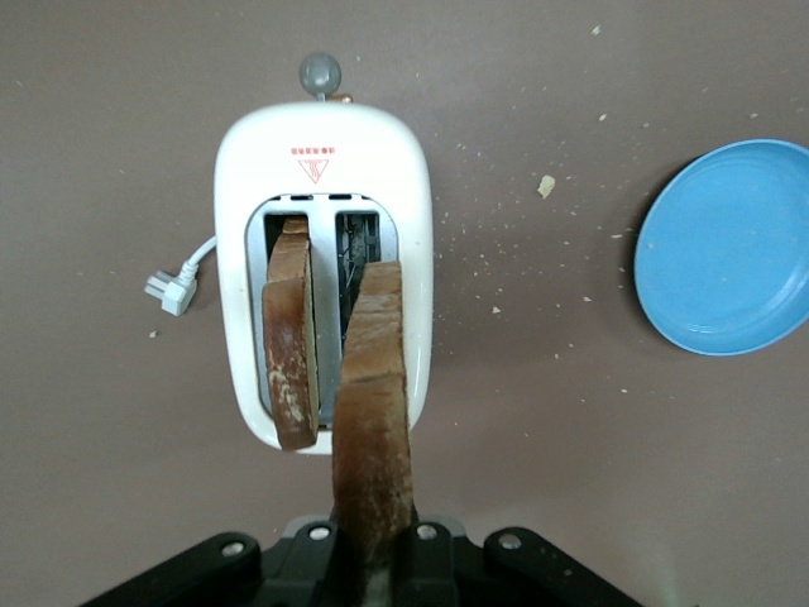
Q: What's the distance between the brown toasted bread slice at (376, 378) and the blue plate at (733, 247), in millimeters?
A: Roughly 469 millimeters in a straight line.
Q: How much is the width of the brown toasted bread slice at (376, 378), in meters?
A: Probably around 0.018 meters.
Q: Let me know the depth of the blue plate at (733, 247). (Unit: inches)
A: Roughly 18.1 inches.
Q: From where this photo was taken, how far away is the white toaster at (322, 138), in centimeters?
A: That's 26.8 centimeters.
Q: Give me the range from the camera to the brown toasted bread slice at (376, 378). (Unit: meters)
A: It's roughly 0.124 meters from the lens.
